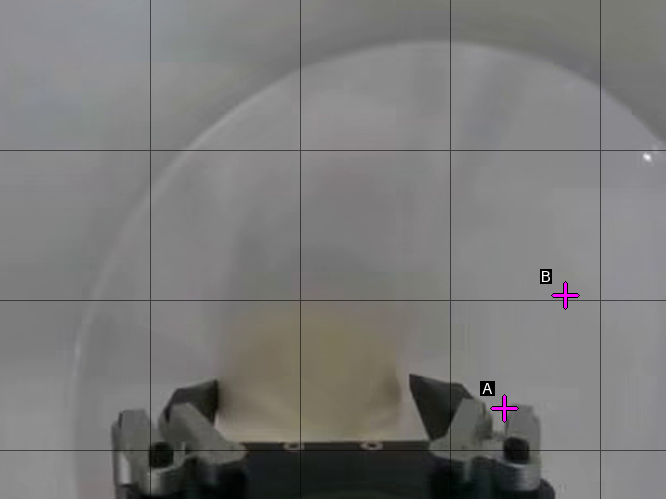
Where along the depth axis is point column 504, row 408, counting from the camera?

~26.5 centimetres.

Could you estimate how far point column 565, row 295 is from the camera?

~27.0 centimetres.

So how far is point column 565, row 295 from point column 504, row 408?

~6.2 centimetres.

